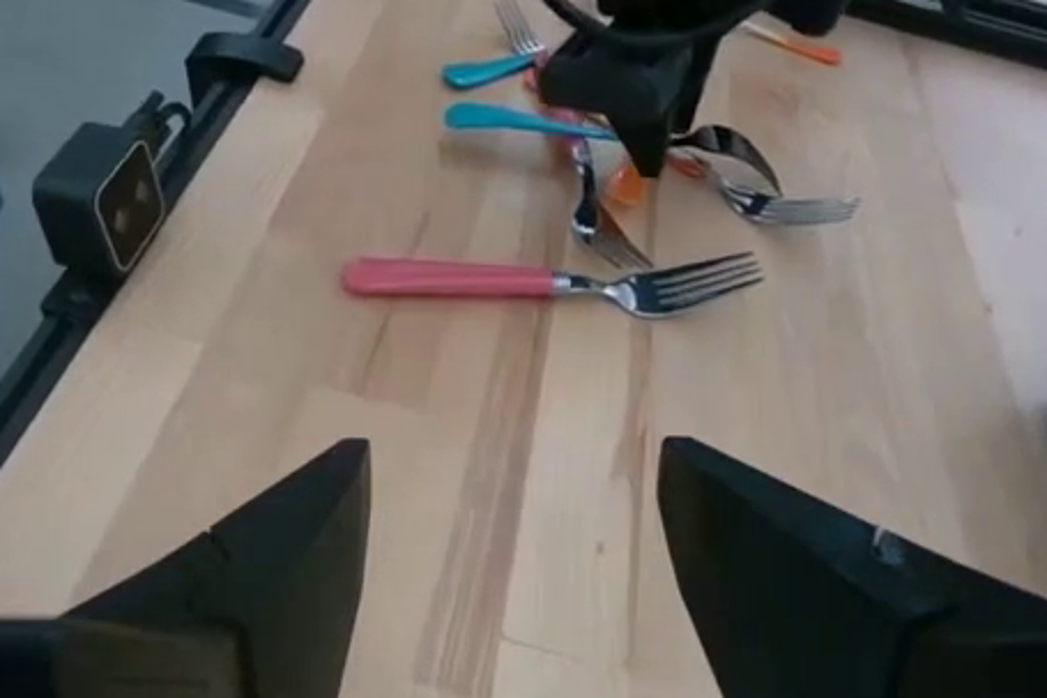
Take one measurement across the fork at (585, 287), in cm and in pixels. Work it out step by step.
Physical size ≈ 20.1 cm
Edges: (348, 290), (749, 286)
Size in pixels = √((749 − 348)² + (290 − 286)²) = 401 px
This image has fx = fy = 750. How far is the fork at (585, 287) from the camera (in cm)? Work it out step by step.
Depth = focal length × physical size ÷ size in pixels = 750 × 20.1 ÷ 401 = 37.6 cm
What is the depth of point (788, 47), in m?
0.533
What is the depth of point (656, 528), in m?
0.290
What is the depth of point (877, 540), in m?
0.073
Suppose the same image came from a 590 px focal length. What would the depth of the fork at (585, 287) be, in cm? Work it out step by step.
Depth = focal length × physical size ÷ size in pixels = 590 × 20.1 ÷ 401 = 29.6 cm
